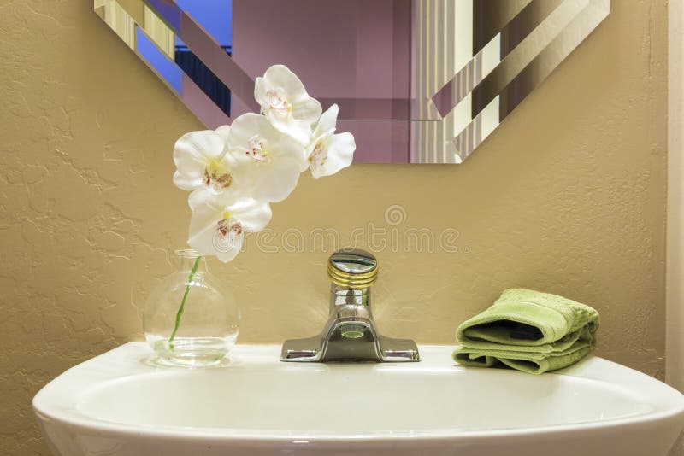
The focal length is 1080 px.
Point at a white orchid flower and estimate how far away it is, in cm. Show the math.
Position in the image: (266, 157)
Endpoints: (239, 116), (288, 195)
Apparent size = √((288 − 239)² + (195 − 116)²) = 93 px
Actual size ≈ 9.9 cm
Distance = focal length × actual size ÷ apparent size = 1080 × 9.9 ÷ 93 = 115.0 cm
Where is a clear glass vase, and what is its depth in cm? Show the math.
Position in the image: (191, 316)
Endpoints: (189, 250), (192, 366)
Apparent size = √((192 − 189)² + (366 − 250)²) = 116 px
Actual size ≈ 13.5 cm
Distance = focal length × actual size ÷ apparent size = 1080 × 13.5 ÷ 116 = 125.7 cm
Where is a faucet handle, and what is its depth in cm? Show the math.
Position in the image: (352, 268)
Endpoints: (327, 266), (377, 271)
Apparent size = √((377 − 327)² + (271 − 266)²) = 50 px
Actual size ≈ 5.9 cm
Distance = focal length × actual size ÷ apparent size = 1080 × 5.9 ÷ 50 = 127.4 cm
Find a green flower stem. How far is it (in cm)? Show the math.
Position in the image: (184, 301)
Endpoints: (169, 347), (199, 255)
Apparent size = √((199 − 169)² + (347 − 255)²) = 97 px
Actual size ≈ 11.1 cm
Distance = focal length × actual size ÷ apparent size = 1080 × 11.1 ÷ 97 = 123.6 cm
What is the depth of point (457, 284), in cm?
139.5
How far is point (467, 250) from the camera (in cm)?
139.6
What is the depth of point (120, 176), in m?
1.388
